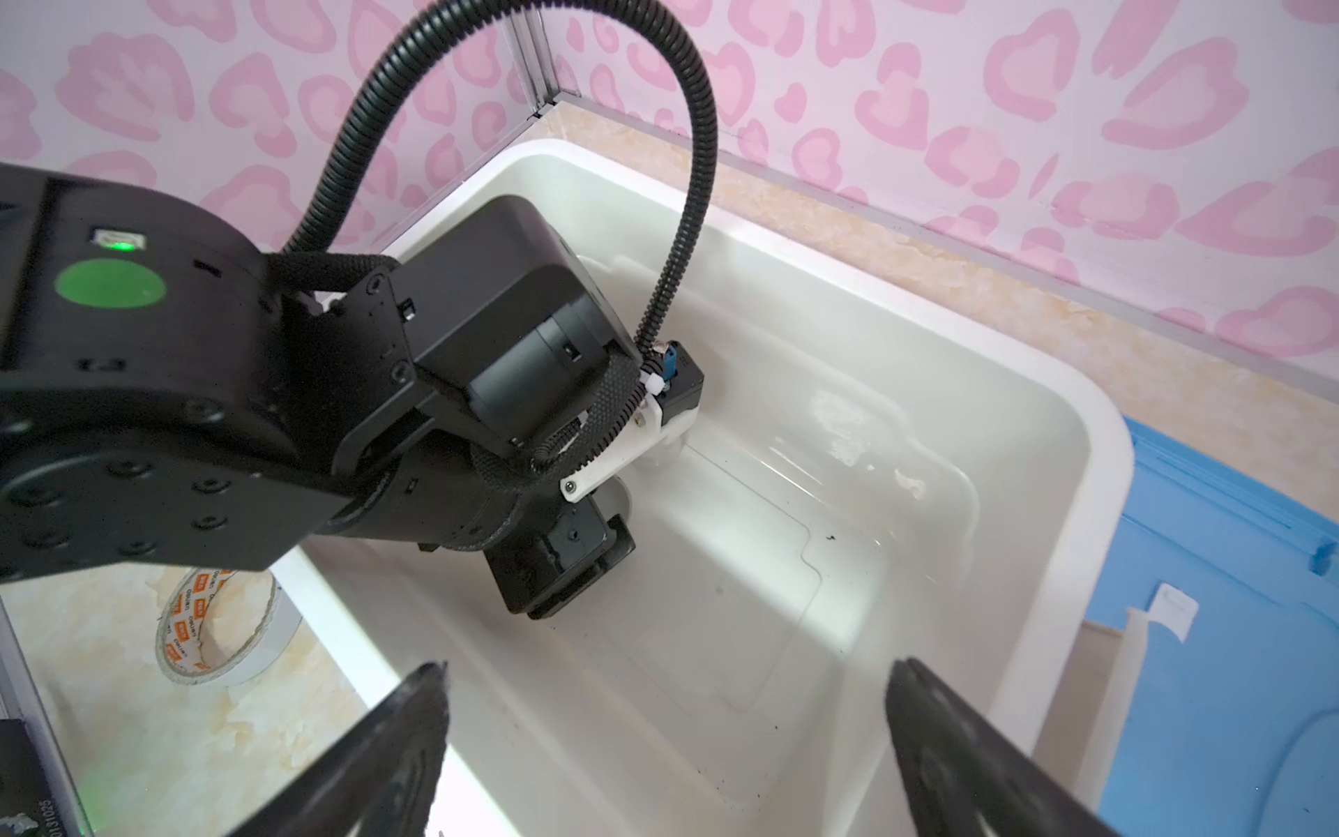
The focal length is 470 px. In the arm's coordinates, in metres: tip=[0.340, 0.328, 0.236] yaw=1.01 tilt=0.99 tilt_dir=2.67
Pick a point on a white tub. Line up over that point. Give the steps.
White tub: pixel (890, 399)
Going straight down, the gripper lands at: (709, 698)
Error right in the image ≈ 0.100 m
Error up in the image ≈ 0.119 m
Image right, in the arm's axes = (cos(yaw), sin(yaw)) = (cos(1.01), sin(1.01)) = (0.532, 0.847)
Image up, in the arm's axes = (-sin(yaw), cos(yaw)) = (-0.847, 0.532)
Move = error right × image right + error up × image up = 0.100 × (0.532, 0.847) + 0.119 × (-0.847, 0.532) = (-0.048, 0.148) m
Goal = tip + move = (0.340, 0.328) + (-0.048, 0.148) = (0.292, 0.476) m
Length of the move = √((-0.048)² + 0.148²) = 0.156 m
Lined up before the move (within 0.02 m)? 0.156 ≥ 0.02, so no
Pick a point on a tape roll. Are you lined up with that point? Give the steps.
Tape roll: pixel (183, 617)
Going straight down, the gripper lands at: (709, 698)
Error right in the image ≈ -0.379 m
Error up in the image ≈ 0.051 m
Image right, in the arm's axes = (cos(yaw), sin(yaw)) = (cos(1.01), sin(1.01)) = (0.532, 0.847)
Image up, in the arm's axes = (-sin(yaw), cos(yaw)) = (-0.847, 0.532)
Move = error right × image right + error up × image up = -0.379 × (0.532, 0.847) + 0.051 × (-0.847, 0.532) = (-0.245, -0.294) m
Goal = tip + move = (0.340, 0.328) + (-0.245, -0.294) = (0.095, 0.034) m
Length of the move = √((-0.245)² + (-0.294)²) = 0.383 m
Lined up (within 0.02 m)? 0.383 ≥ 0.02, so no
